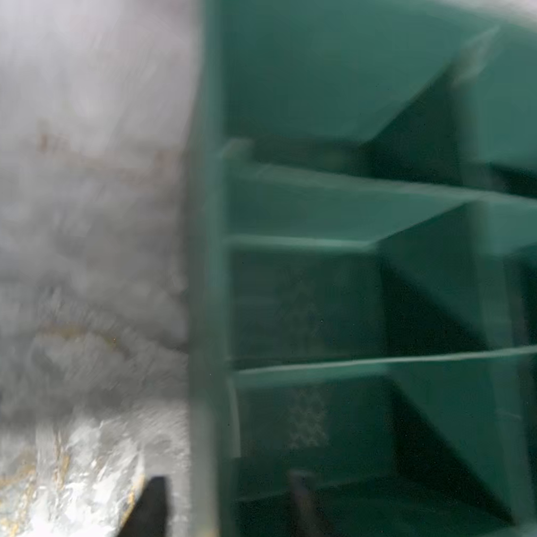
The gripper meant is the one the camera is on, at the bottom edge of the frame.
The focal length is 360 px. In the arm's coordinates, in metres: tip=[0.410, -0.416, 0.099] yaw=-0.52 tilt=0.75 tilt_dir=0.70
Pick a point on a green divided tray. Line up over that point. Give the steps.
Green divided tray: at (474, 306)
Spot straight below the gripper: (173, 450)
Offset right in the image ≈ 0.108 m
Offset up in the image ≈ 0.057 m
Image right, in the arm's axes = (cos(yaw), sin(yaw)) = (cos(-0.52), sin(-0.52)) = (0.868, -0.497)
Image up, in the arm's axes = (-sin(yaw), cos(yaw)) = (0.497, 0.868)
Move = offset right × image right + offset up × image up = 0.108 × (0.868, -0.497) + 0.057 × (0.497, 0.868) = (0.122, -0.004) m
Target = tip + move = (0.410, -0.416) + (0.122, -0.004) = (0.532, -0.420) m
Distance to move = √(0.122² + (-0.004)²) = 0.122 m
Lined up before moving (within 0.02 m)? 0.122 ≥ 0.02, so no
